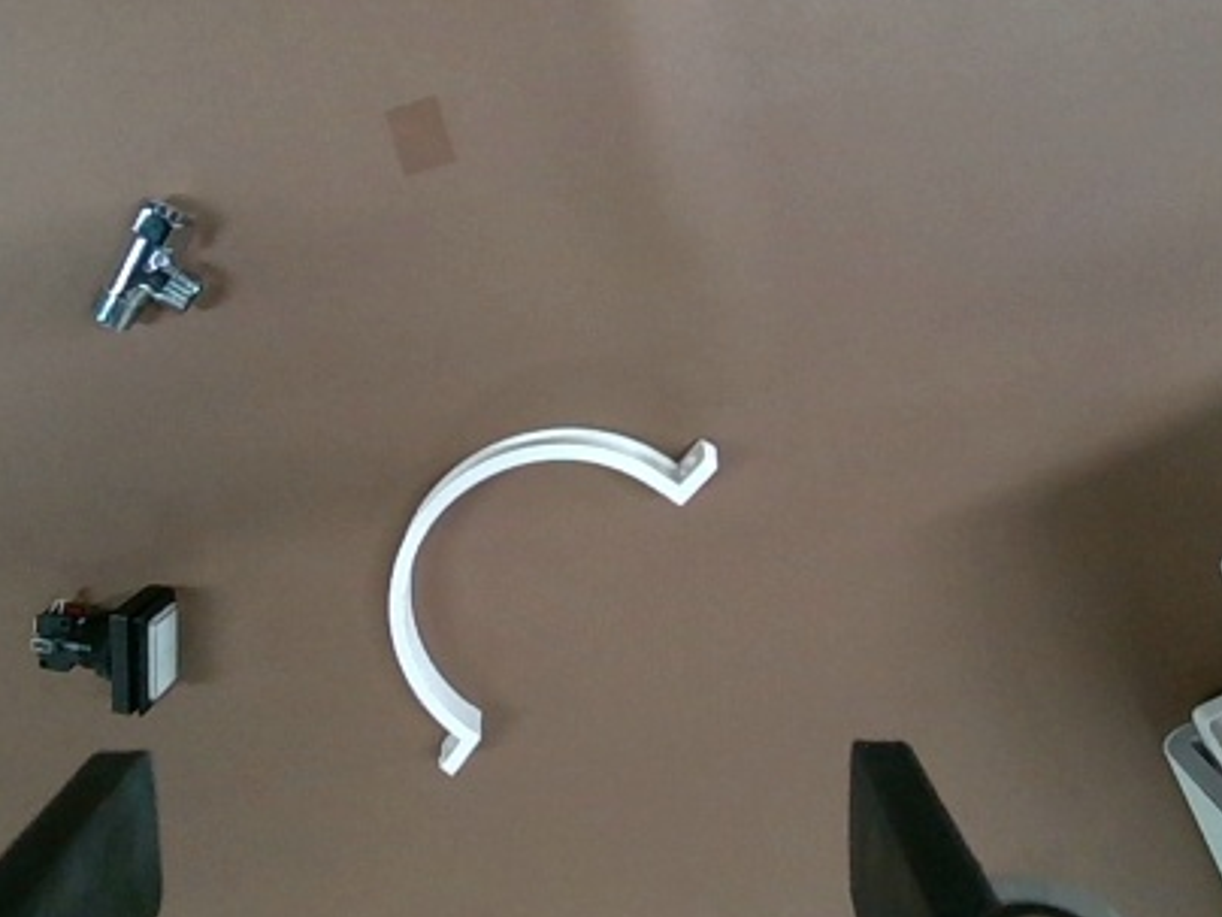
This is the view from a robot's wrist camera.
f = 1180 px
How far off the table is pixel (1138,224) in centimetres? 0.0
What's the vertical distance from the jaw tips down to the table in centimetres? 37.3
